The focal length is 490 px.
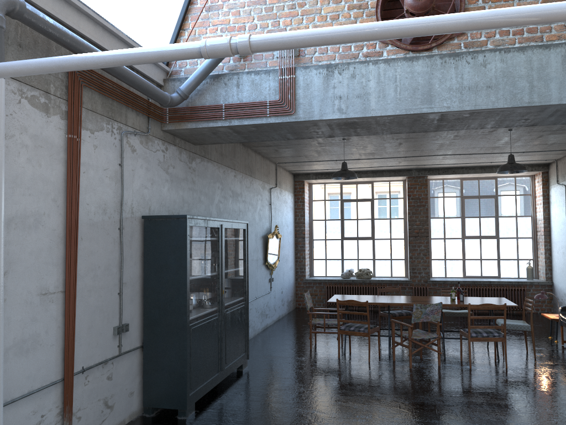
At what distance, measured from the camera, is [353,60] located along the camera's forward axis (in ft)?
19.4

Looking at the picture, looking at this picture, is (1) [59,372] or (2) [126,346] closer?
(1) [59,372]

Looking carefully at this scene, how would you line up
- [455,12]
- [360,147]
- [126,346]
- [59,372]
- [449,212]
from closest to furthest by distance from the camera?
[59,372] < [126,346] < [455,12] < [360,147] < [449,212]

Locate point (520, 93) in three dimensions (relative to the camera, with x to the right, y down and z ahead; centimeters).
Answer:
(259, -129, 535)

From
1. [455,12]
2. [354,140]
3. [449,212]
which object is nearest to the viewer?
[455,12]

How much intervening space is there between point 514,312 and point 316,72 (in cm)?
1002

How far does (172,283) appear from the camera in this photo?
18.4 ft

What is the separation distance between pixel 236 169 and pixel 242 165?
0.36m

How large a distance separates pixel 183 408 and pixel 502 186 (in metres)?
11.5

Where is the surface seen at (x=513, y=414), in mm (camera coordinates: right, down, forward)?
(2615, 2283, 5555)

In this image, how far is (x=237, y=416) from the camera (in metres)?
5.57

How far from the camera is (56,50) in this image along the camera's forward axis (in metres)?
4.40

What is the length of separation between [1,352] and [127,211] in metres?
2.36

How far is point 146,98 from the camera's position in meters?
5.96

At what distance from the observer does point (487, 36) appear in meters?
5.56

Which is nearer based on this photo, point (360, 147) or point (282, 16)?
point (282, 16)

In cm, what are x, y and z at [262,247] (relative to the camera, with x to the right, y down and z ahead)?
(-46, 78, 1088)

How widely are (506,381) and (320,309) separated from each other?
11.6ft

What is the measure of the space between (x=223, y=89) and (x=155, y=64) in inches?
35.9

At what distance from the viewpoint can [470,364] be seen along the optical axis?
751 centimetres

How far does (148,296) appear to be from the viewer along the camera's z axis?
5669 millimetres

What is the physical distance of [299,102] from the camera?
592cm

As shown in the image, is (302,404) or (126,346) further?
(302,404)
